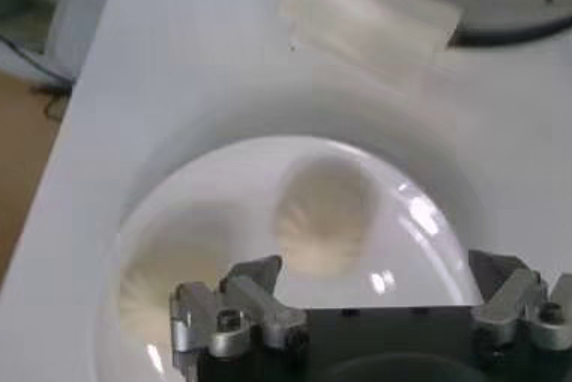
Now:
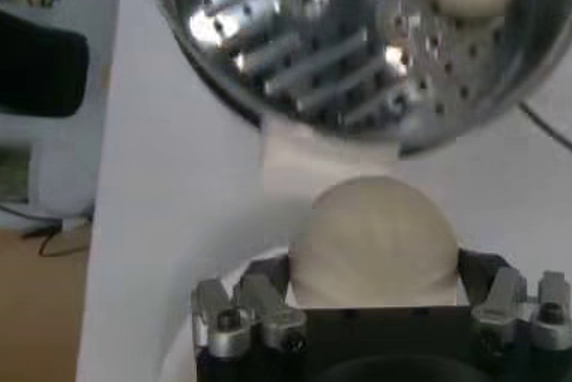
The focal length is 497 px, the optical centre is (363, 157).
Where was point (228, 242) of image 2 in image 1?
[228, 119]
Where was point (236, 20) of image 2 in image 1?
out of view
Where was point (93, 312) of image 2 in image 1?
[63, 151]
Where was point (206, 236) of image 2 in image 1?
[205, 105]
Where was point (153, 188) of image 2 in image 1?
[161, 36]
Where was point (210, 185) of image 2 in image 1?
[225, 50]
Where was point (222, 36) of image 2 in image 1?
out of view
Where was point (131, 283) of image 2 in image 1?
[111, 132]
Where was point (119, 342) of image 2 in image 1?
[82, 191]
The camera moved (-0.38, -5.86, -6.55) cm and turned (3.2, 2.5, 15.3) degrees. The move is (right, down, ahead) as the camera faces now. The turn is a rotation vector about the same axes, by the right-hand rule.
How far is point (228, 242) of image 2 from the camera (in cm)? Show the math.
In image 1: (228, 119)
Lens distortion: small
Without the rotation = (228, 119) rotated by (-3.2, -2.5, -15.3) degrees = (203, 186)
Parallax in y = 186 − 242 = -56 px
Pixels from centre = 186 − 157 = 29 px
Depth = (focal length × move down − pixels from centre × move ahead) ÷ parallax = (497 × (-5.86) − 29 × (-6.55)) ÷ (-56) = (-2912.42 − (-189.95)) ÷ (-56) = -2722.47 ÷ (-56) = 48.6 cm
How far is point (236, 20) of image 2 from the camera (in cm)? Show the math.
In image 1: out of view, so can't triangulate
Estimated depth ≈ 35.9 cm
